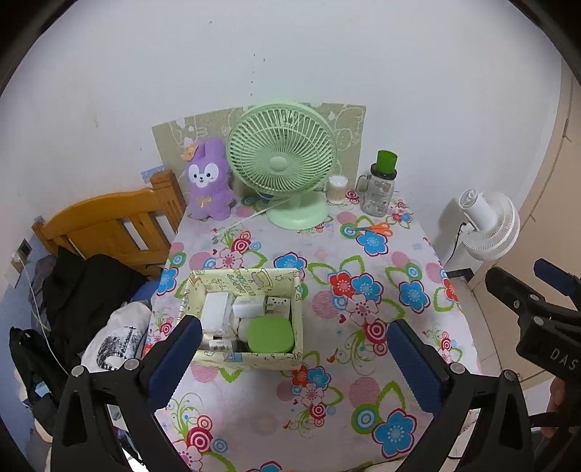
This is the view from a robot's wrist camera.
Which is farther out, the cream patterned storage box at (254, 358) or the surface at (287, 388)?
The surface at (287, 388) is more distant.
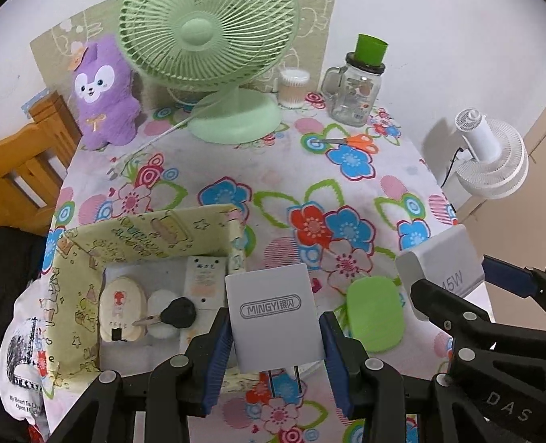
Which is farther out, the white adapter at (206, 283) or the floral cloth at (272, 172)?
The floral cloth is more distant.
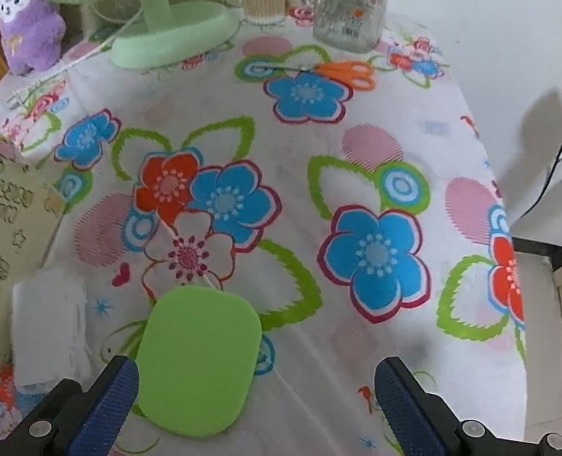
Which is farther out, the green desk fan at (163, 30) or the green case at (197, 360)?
The green desk fan is more distant.
